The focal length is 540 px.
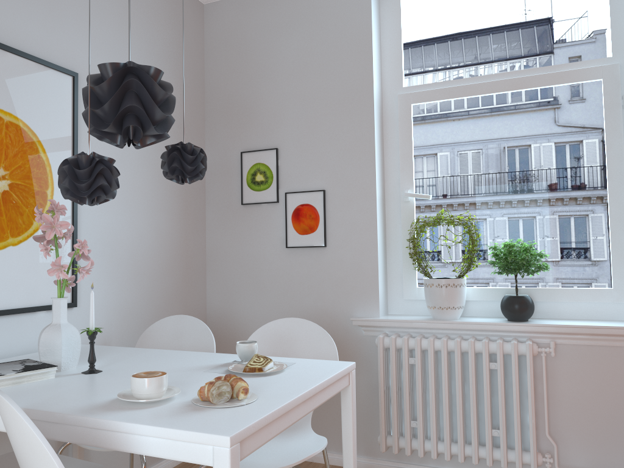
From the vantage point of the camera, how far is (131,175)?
2766 millimetres

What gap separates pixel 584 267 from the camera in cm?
266

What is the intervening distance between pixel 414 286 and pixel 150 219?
1479mm

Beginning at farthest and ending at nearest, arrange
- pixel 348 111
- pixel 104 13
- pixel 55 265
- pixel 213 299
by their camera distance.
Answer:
pixel 213 299, pixel 348 111, pixel 104 13, pixel 55 265

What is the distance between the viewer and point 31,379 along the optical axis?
163 centimetres

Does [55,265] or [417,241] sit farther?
[417,241]

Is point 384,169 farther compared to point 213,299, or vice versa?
point 213,299

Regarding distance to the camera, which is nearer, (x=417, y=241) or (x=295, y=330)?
(x=295, y=330)

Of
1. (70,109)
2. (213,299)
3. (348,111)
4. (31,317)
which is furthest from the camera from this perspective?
(213,299)

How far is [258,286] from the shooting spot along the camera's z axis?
3203 millimetres

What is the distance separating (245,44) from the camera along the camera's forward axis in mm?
3310

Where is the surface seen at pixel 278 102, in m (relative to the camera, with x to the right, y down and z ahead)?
(-0.10, -0.75, 3.20)

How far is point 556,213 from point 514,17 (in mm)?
1067

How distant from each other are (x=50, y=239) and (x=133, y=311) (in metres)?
0.99

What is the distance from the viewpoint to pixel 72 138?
2.41 metres

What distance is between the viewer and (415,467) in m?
2.77

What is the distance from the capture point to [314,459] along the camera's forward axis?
299 centimetres

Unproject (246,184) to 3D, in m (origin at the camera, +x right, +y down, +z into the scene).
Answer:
(-0.30, -0.26, 3.26)

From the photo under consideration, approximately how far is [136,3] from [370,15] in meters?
1.26

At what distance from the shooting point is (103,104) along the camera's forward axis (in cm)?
170

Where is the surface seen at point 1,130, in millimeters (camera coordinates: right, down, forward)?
(-1138, -378, 2088)

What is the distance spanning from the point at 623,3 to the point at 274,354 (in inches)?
94.0

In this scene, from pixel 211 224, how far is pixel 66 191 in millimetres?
1788
